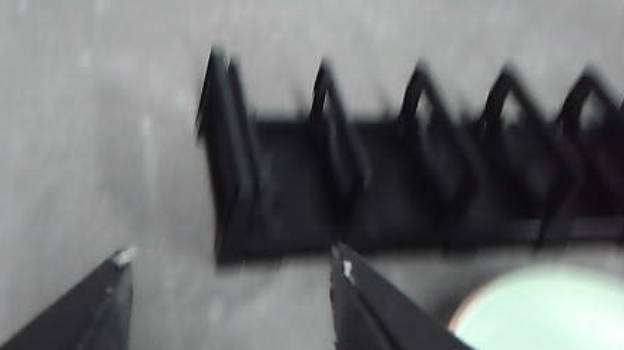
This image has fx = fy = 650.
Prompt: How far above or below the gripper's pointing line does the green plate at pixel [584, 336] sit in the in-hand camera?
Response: 20.3 centimetres down.

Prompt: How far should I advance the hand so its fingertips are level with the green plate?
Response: The green plate is 22.8 centimetres ahead.

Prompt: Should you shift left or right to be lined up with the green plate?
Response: Right.

